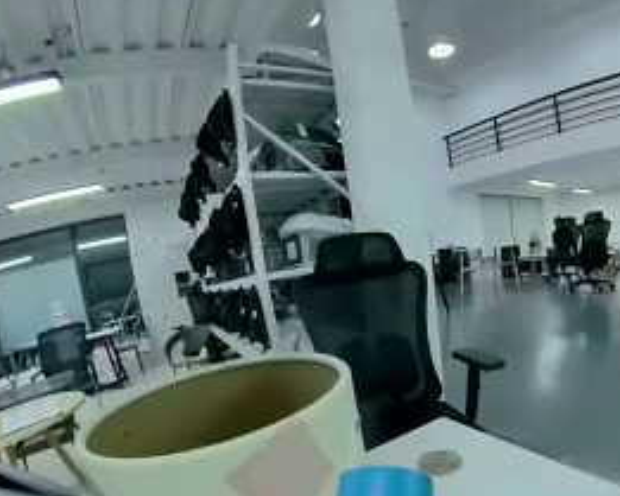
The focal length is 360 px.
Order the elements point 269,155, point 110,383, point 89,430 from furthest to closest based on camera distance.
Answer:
point 110,383 > point 269,155 > point 89,430

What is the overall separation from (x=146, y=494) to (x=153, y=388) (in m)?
0.15

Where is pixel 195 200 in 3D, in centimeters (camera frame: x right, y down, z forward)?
(-80.3, -35.1, 264.9)

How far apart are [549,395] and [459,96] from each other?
6686 millimetres

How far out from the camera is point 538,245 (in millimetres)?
5513

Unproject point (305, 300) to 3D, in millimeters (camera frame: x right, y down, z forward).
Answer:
(-20, 185, 1306)

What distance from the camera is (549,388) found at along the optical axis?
1.47 m

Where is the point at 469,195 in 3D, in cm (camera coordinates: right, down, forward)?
(283.9, -106.8, 633.9)

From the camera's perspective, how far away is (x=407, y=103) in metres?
1.54

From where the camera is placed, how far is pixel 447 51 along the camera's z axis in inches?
233.36

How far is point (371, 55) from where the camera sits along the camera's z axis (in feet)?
4.99

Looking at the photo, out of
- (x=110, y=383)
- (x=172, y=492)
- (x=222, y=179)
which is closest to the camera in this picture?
(x=172, y=492)

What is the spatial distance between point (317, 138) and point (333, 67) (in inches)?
13.28

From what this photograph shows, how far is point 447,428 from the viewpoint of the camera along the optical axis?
1.407 ft

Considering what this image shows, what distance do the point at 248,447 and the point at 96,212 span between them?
20.630ft

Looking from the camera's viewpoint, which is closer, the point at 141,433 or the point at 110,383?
the point at 141,433

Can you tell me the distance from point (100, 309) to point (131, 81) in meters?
3.53

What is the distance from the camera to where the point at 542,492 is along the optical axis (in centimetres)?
24.5

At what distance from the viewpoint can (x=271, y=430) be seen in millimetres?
141

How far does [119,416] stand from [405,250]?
52.64 inches

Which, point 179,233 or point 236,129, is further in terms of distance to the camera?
point 179,233

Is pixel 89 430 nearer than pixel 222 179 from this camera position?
Yes

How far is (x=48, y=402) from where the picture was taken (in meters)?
1.21
